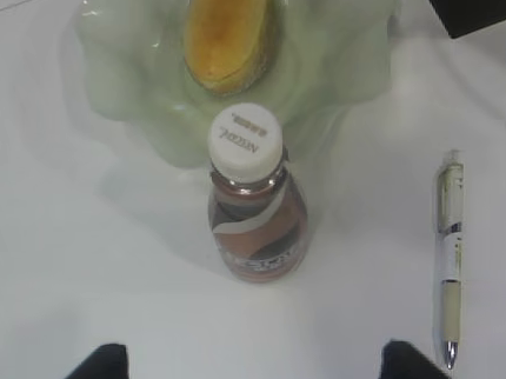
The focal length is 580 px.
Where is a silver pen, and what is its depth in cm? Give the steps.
Location: (451, 174)
Endpoints: (450, 152), (450, 368)
Span in the image = 368 − 152 = 216 px
Real span ≈ 15.0 cm
Distance = focal length × real span ÷ span in the image = 580 × 15.0 ÷ 216 = 40.3 cm
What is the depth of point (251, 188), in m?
0.26
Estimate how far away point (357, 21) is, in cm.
41.0
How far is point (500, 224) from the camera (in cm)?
39.1
